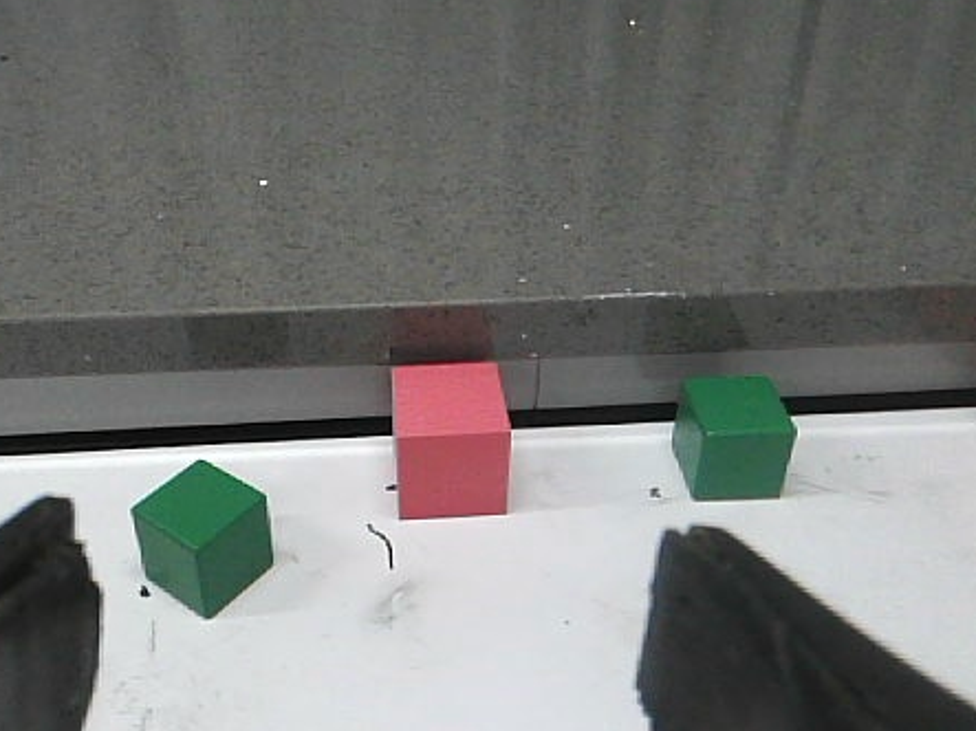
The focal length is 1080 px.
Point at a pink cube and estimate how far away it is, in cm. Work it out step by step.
Location: (448, 408)
Endpoints: (448, 363), (457, 517)
Apparent size = √((457 - 448)² + (517 - 363)²) = 154 px
True size ≈ 8.3 cm
Distance = focal length · true size / apparent size = 1080 · 8.3 / 154 = 58.2 cm
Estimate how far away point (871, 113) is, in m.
0.775
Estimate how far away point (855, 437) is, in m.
0.629
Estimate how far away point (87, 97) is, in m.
0.825
